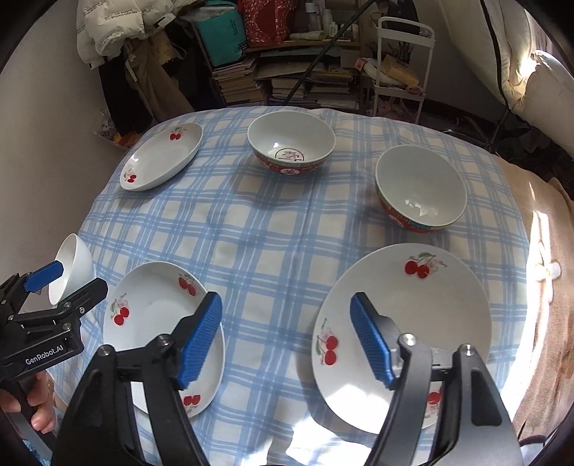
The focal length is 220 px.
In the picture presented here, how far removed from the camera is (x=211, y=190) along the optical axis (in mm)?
290

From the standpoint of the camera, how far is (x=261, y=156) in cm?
24.6

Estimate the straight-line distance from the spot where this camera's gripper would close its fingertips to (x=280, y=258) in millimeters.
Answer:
107

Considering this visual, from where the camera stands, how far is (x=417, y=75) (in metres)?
0.649

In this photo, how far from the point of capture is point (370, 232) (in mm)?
236

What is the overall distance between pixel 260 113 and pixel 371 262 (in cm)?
34.2

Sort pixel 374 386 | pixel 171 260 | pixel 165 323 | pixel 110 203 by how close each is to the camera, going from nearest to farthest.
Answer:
pixel 374 386 → pixel 165 323 → pixel 171 260 → pixel 110 203

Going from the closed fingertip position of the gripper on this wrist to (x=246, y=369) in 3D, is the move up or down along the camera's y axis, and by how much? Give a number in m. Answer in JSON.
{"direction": "down", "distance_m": 0.095}

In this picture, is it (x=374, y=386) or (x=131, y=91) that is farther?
(x=131, y=91)

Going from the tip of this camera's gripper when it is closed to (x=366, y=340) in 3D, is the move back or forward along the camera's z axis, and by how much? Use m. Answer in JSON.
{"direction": "back", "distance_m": 0.045}

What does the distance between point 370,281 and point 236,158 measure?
253mm

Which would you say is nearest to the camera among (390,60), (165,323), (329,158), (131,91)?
(165,323)

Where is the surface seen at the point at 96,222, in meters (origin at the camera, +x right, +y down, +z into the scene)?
(-0.404, -0.032, 0.342)

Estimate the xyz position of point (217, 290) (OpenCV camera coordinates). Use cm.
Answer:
(-7.6, 5.8, 23.2)

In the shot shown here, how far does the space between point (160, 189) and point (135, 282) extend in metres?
0.162

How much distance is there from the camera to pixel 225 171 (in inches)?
12.12

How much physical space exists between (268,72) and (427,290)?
3.335 feet

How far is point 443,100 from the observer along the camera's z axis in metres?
0.834

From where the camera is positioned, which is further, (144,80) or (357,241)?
(144,80)

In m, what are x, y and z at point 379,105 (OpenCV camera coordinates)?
(0.427, -0.606, 0.820)

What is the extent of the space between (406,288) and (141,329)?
31.8cm

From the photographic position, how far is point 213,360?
0.617ft

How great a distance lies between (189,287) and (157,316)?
0.066 m

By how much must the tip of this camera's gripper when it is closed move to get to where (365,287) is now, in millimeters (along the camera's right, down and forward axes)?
(76, 12, 75)

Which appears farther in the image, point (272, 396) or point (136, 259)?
point (136, 259)

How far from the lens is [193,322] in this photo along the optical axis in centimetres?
8.6

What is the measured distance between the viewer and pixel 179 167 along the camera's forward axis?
310 mm
